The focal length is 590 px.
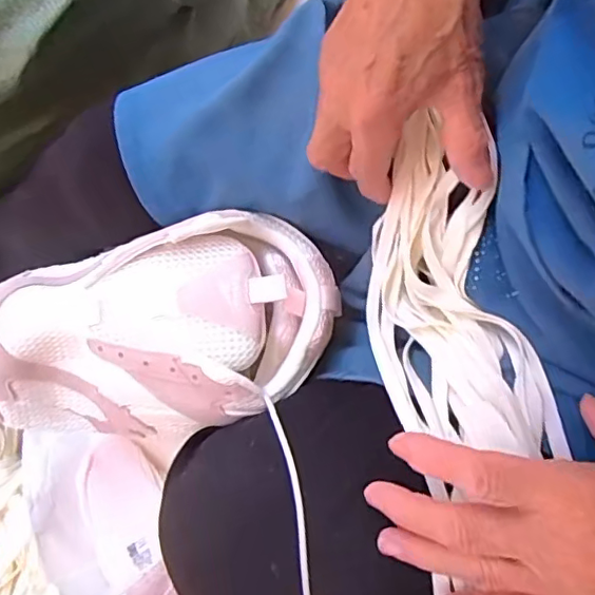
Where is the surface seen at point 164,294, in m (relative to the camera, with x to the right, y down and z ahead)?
(-0.080, -0.002, 0.351)

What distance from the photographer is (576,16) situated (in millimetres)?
268

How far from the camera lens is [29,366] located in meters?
0.368

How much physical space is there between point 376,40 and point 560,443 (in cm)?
21.5

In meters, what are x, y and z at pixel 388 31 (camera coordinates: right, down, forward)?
(0.042, -0.122, 0.269)

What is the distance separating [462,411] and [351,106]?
171 millimetres

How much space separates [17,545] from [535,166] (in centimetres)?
54.5

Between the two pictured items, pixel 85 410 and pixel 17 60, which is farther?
pixel 17 60

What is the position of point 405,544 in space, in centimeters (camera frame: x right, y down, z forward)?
(5.0, 11.5, 28.1)

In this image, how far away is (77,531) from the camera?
0.494m

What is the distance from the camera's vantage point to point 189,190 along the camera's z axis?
0.367 m

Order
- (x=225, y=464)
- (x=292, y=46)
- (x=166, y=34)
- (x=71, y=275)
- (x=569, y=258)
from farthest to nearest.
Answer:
(x=166, y=34) → (x=71, y=275) → (x=292, y=46) → (x=225, y=464) → (x=569, y=258)

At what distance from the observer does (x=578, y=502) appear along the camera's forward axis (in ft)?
0.759

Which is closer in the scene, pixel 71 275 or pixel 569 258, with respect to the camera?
pixel 569 258

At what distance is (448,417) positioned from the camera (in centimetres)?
31.1

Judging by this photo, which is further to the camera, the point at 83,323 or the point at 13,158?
the point at 13,158

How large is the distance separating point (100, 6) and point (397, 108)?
0.307 m

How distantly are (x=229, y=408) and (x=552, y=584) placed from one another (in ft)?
0.606

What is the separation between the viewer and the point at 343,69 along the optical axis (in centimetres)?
28.8

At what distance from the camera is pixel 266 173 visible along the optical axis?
0.360 metres

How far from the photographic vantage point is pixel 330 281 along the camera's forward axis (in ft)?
1.209

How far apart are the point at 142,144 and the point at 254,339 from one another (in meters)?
0.138

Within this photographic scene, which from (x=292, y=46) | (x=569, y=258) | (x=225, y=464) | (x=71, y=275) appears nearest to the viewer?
(x=569, y=258)
